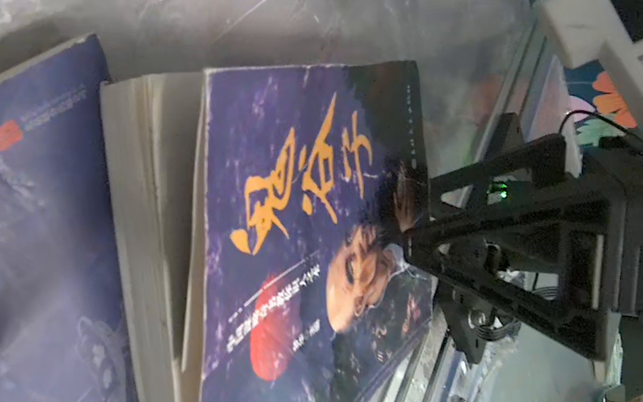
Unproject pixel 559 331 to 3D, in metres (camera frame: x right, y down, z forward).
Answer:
(0.093, 0.049, 0.254)

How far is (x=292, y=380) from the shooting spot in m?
0.200

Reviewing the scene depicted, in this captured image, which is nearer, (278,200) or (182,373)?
(182,373)

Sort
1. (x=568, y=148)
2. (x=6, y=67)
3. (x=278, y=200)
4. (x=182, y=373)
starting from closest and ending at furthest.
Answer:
1. (x=6, y=67)
2. (x=182, y=373)
3. (x=278, y=200)
4. (x=568, y=148)

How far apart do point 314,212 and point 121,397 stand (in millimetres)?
93

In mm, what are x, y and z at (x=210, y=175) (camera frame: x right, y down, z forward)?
(-28, -6, 126)

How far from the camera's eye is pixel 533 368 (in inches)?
21.29

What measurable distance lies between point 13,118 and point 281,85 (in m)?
0.079

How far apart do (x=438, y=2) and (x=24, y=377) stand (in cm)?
35.1

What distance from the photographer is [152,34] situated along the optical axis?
16.6 cm

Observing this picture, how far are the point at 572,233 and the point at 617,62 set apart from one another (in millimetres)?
68

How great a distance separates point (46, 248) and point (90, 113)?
37 millimetres

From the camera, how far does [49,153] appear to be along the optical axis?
0.121 meters

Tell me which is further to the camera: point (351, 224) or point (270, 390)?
point (351, 224)

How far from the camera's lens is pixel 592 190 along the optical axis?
23.7 cm

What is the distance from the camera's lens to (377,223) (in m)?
0.264

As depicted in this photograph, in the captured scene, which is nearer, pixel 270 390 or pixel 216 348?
pixel 216 348

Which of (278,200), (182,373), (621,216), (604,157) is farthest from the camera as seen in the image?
(604,157)

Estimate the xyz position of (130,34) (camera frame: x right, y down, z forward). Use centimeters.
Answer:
(-6.3, -5.2, 15.8)

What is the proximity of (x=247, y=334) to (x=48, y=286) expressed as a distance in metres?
0.066

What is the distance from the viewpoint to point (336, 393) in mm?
232

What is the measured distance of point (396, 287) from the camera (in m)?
0.288

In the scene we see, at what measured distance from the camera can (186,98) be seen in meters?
0.133
